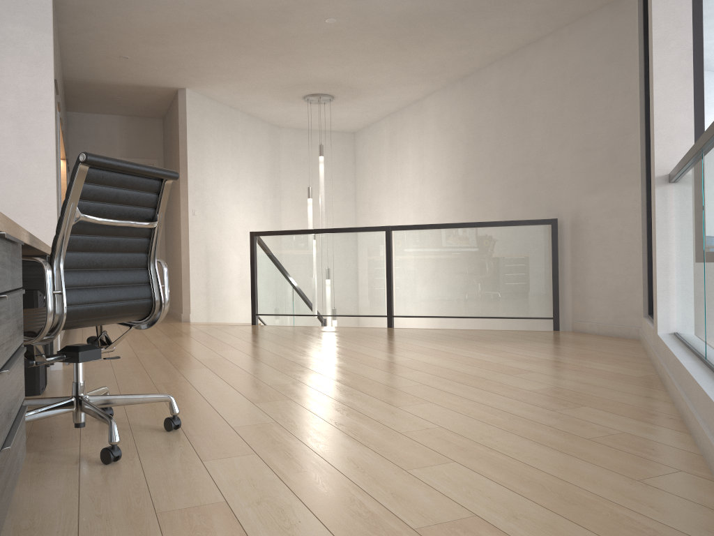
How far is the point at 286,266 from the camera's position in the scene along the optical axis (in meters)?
6.50

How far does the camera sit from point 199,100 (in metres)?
7.37

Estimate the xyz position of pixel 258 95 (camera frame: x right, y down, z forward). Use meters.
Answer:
(-1.19, -2.09, 7.49)

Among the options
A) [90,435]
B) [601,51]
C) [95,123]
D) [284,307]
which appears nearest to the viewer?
[90,435]

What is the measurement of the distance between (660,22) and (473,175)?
3372mm

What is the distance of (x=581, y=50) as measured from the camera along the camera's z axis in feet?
17.4

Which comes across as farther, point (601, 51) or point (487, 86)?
point (487, 86)

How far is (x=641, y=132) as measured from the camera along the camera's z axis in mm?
4557

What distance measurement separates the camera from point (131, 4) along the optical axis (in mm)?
4852

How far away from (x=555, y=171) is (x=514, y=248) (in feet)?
2.60

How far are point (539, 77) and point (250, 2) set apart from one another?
2.73 m

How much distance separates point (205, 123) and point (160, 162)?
1416 millimetres

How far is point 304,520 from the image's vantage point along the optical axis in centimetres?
151

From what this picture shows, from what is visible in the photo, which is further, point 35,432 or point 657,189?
point 657,189

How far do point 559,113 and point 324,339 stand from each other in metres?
2.91

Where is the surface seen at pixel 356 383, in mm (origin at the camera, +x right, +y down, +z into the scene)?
(-2, 607, 3255)

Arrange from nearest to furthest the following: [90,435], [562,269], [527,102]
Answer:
[90,435] < [562,269] < [527,102]

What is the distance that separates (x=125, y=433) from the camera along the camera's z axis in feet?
7.73

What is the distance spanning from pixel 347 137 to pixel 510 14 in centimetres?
473

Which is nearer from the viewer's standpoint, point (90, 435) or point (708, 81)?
point (90, 435)

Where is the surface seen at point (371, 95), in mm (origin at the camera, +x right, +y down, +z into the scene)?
(175, -2116, 7583)

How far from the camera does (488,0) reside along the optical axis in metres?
4.90

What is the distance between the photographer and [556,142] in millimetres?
5602
